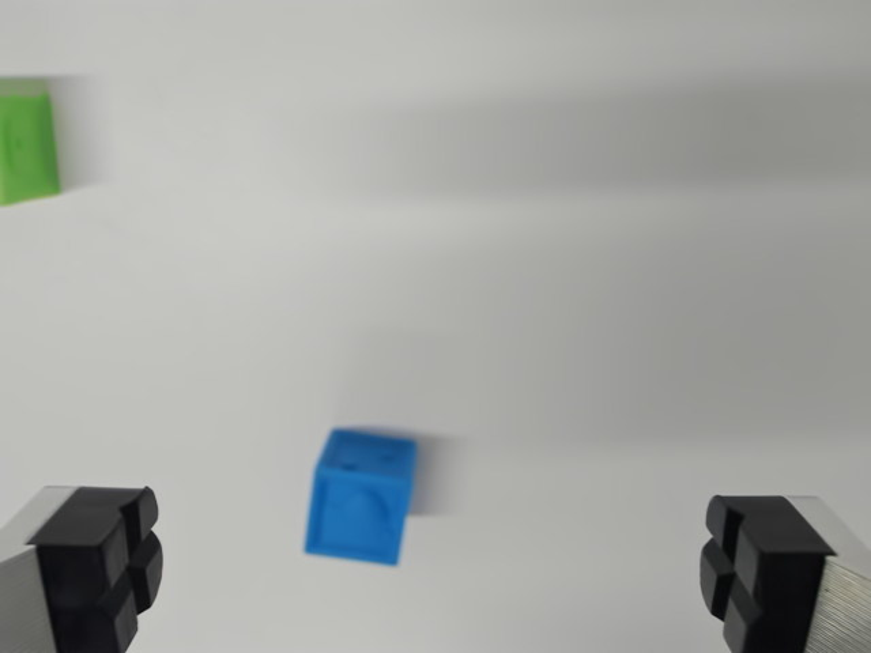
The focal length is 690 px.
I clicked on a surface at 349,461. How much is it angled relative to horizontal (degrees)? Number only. 90
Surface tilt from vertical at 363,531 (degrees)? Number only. 87
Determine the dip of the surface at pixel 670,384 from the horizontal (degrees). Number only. 0
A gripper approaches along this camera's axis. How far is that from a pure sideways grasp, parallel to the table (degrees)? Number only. 74
